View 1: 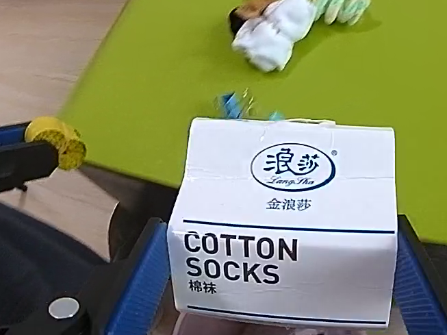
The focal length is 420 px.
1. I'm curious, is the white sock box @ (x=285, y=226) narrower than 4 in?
yes
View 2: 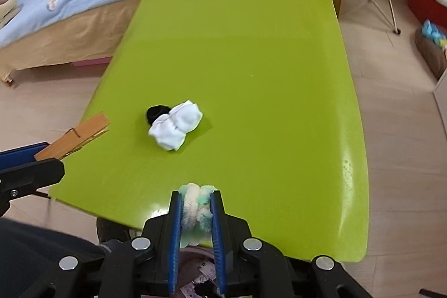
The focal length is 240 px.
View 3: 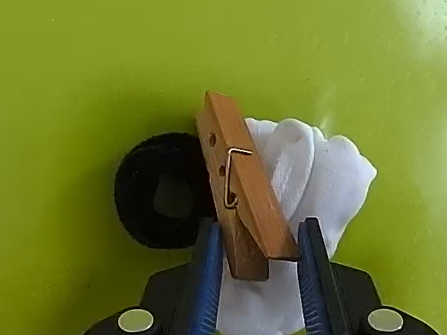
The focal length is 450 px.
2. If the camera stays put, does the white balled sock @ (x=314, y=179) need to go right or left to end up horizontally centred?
left
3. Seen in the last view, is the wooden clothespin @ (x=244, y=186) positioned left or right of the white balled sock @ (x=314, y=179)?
left
